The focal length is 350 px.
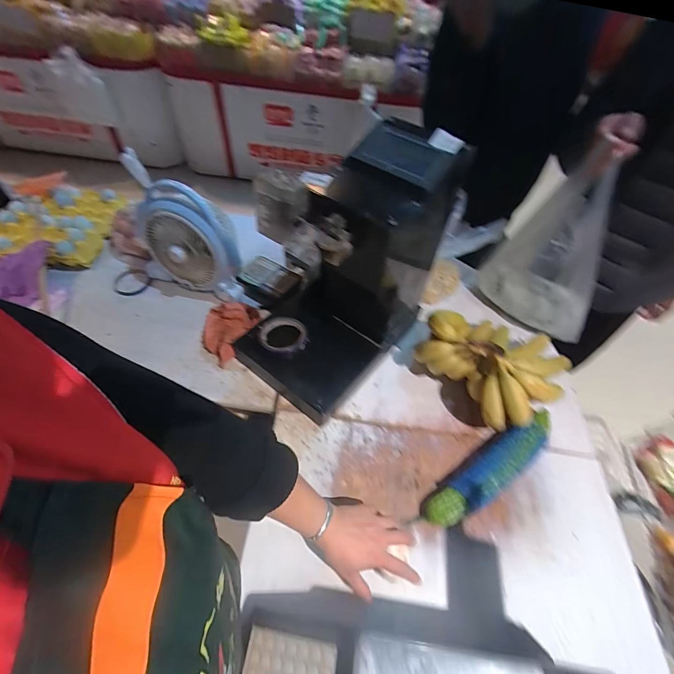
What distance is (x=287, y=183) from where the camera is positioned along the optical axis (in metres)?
0.47

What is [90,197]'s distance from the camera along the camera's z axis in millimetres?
974

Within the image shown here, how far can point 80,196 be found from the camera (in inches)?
38.29

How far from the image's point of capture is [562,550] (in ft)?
1.83

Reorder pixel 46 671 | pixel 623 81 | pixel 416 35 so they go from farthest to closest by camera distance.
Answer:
pixel 416 35 → pixel 623 81 → pixel 46 671

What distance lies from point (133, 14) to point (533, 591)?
9.593 ft

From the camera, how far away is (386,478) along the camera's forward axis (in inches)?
24.32

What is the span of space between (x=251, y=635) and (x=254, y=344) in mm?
452

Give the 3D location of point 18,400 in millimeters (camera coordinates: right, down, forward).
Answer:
(-158, 31, 171)

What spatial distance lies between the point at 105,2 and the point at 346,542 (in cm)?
279.1

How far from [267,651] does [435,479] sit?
0.35 m

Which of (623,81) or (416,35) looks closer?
(623,81)

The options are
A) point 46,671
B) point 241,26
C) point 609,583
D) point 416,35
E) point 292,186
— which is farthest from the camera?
point 241,26

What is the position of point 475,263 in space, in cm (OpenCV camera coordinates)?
(36.9, -19.7, 92.5)

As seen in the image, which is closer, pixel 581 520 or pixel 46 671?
pixel 46 671

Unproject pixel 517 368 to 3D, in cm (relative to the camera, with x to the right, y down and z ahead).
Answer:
(30.8, 5.4, 59.1)

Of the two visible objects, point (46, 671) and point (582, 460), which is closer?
point (46, 671)

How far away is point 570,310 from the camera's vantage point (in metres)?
0.74

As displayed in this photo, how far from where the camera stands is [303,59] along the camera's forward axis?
5.861 feet

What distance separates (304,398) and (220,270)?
0.37 m

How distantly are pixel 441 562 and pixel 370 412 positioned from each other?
0.27 m

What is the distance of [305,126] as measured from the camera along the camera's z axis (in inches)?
83.85

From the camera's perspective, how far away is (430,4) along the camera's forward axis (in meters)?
1.01
